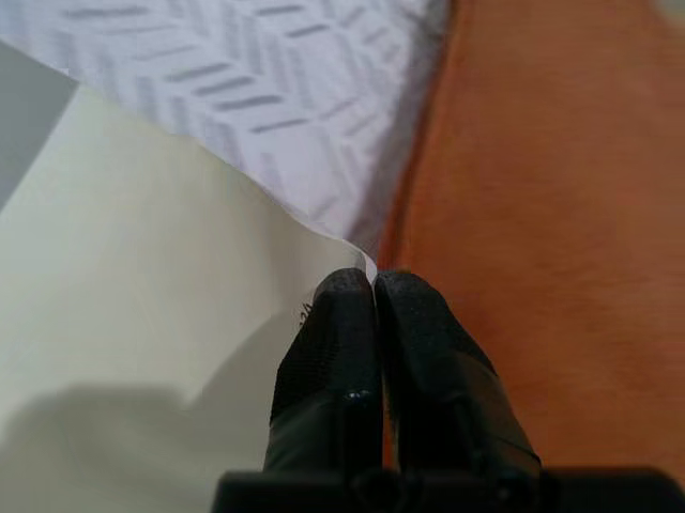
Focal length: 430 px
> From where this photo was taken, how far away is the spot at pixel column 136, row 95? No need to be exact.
19 centimeters
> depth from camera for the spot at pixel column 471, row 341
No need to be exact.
7 centimeters
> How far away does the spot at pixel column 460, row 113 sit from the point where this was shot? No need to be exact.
19 centimeters
